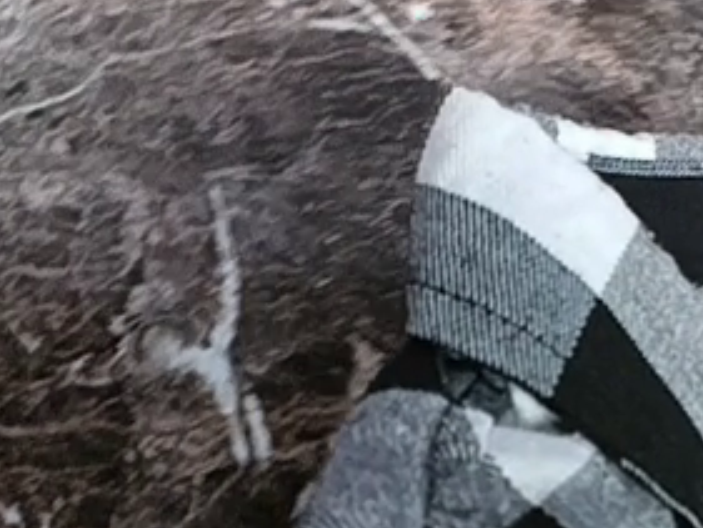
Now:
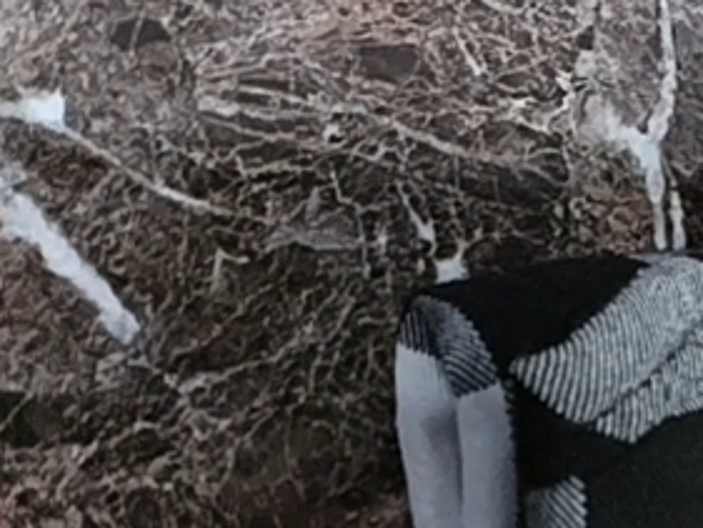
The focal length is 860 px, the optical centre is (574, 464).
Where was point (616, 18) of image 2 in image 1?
[166, 239]
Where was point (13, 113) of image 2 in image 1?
out of view
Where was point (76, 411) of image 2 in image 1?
out of view
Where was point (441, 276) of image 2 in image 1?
out of view
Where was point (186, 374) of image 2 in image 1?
out of view
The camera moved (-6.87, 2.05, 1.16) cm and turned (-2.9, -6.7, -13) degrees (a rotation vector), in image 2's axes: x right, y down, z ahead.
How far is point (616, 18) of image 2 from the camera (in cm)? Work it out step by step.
In image 1: (166, 239)
Lens distortion: too large to triangulate
Depth ≈ 17.6 cm
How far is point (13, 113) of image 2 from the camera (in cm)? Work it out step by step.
In image 1: out of view, so can't triangulate
Depth ≈ 10.9 cm
